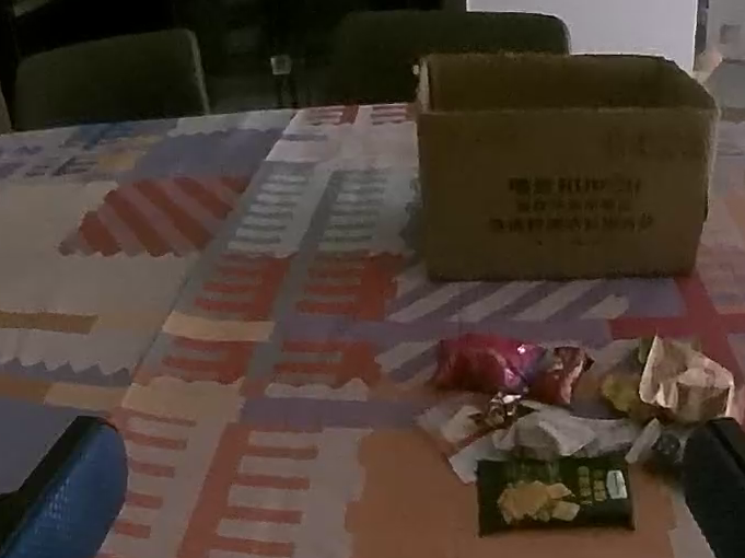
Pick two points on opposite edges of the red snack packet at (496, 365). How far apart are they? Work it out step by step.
True span: about 6.3 cm
Opposite edges: (437, 357), (529, 370)
Span in pixels = sqrt((529 - 437)^2 + (370 - 357)^2) = 93 px
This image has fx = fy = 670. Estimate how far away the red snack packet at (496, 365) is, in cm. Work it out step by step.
Distance from the camera = focal length * true span / span in pixels = 670 * 6.3 / 93 = 45.4 cm
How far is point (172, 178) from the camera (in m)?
0.79
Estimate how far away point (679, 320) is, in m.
0.50
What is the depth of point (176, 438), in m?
0.42
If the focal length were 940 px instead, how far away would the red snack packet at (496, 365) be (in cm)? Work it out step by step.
Distance from the camera = focal length * true span / span in pixels = 940 * 6.3 / 93 = 63.7 cm
